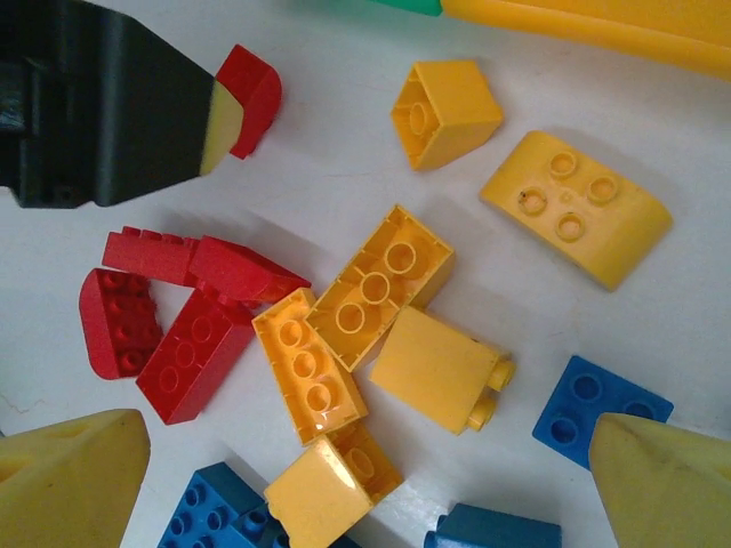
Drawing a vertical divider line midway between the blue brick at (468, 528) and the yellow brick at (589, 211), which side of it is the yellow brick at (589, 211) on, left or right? right
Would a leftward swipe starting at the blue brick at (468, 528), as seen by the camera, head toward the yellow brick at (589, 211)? no
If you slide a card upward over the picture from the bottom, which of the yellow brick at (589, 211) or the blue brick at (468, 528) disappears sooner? the blue brick
